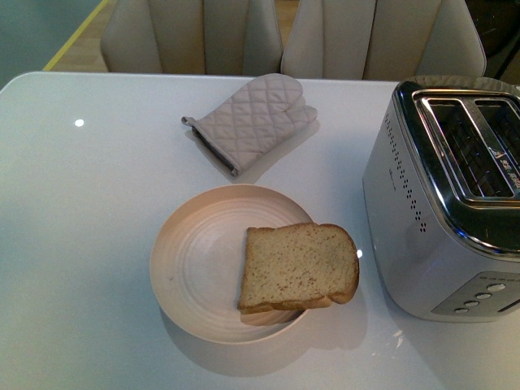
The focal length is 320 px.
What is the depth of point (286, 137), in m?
0.573
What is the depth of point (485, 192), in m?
0.320
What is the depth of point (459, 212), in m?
0.270
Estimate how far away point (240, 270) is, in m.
0.422
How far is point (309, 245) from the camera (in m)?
0.404
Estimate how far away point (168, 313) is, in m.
0.372
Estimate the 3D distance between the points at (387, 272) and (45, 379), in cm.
42.8
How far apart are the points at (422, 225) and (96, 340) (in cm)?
38.8
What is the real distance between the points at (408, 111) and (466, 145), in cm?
7.7
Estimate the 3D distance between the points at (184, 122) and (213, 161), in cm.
11.1
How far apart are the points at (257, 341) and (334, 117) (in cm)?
42.3
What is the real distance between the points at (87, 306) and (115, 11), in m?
0.774
